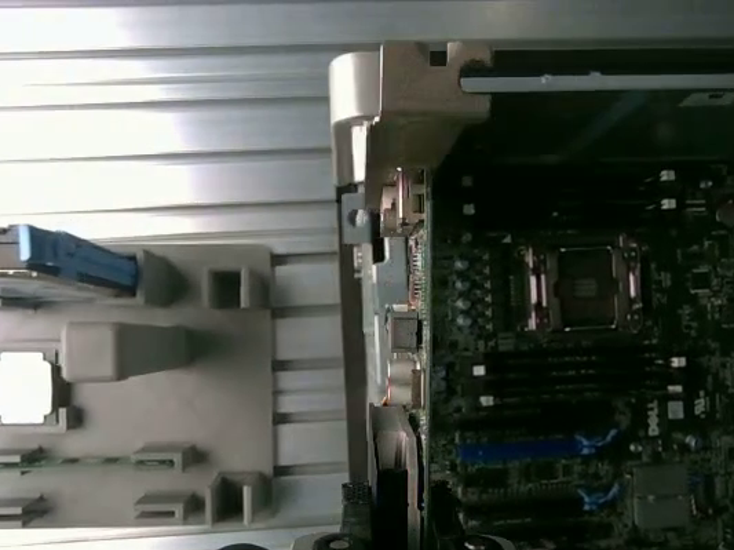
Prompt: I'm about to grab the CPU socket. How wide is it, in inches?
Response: 3.4in

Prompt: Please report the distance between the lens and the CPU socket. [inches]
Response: 15.8in

